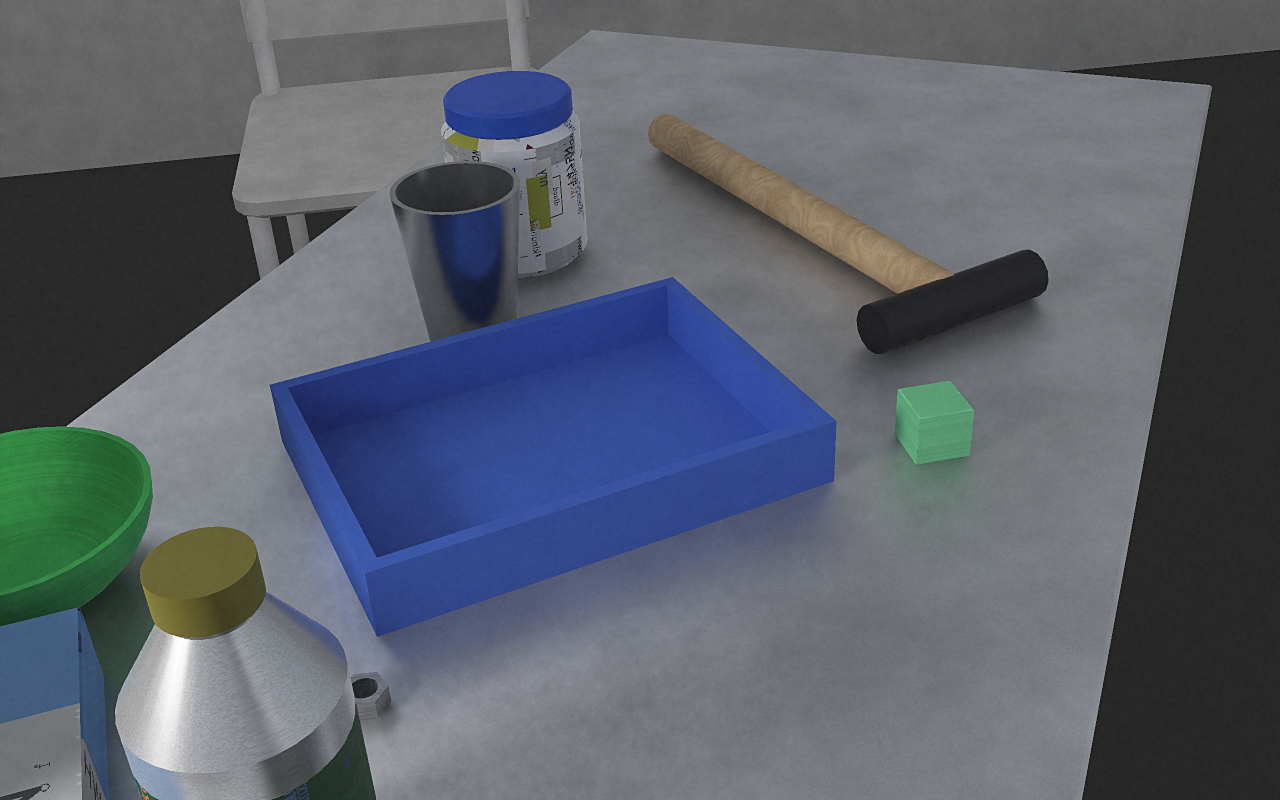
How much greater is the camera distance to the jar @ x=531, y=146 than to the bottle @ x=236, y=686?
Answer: 402 mm
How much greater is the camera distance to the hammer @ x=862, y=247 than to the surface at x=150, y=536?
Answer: 164 mm
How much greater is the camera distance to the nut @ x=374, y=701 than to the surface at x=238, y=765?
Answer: 150 mm
